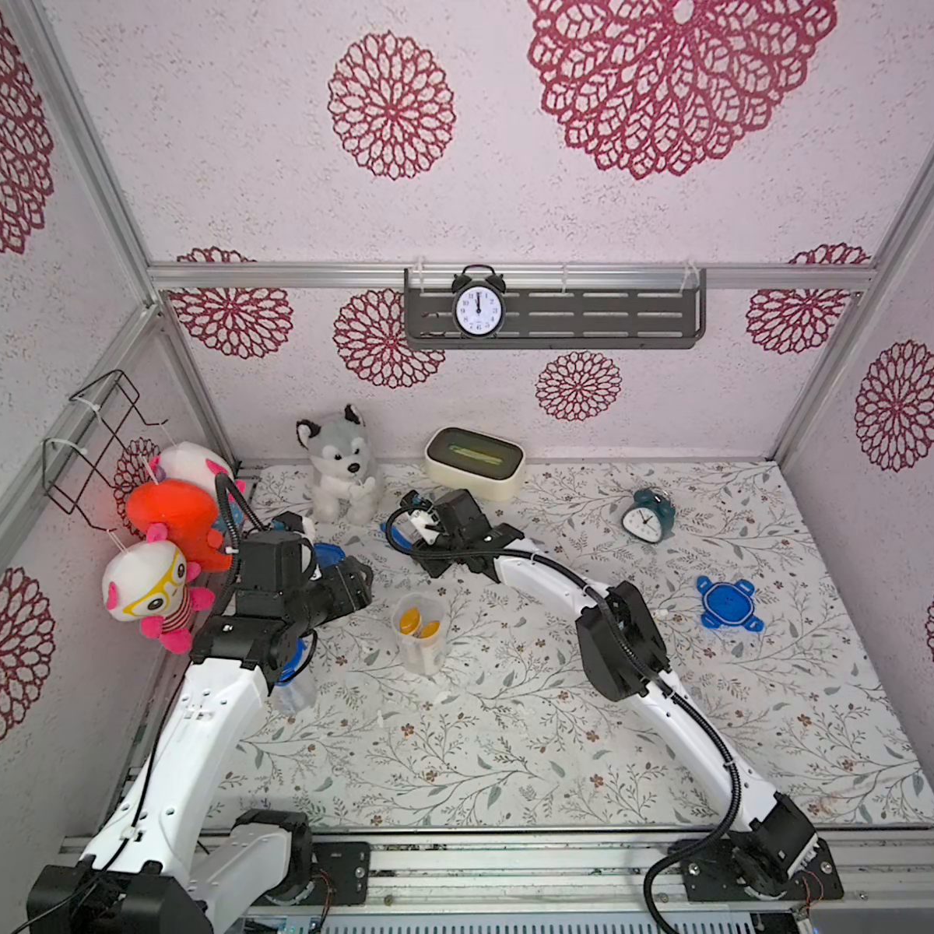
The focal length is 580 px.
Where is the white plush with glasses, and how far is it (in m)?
(149, 579), 0.821 m
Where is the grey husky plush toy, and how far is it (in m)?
(347, 484), 1.058 m
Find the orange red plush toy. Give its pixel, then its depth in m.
(162, 510), 0.898 m
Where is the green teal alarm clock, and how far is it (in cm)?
(650, 516), 106.8 cm
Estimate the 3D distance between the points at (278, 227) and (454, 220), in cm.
27.4
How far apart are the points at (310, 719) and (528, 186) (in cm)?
86.8
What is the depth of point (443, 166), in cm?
84.0
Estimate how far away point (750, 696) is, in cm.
91.5
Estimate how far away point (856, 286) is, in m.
0.960
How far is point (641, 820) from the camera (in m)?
0.801
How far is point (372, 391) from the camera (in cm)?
114.9
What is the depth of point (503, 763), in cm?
84.8
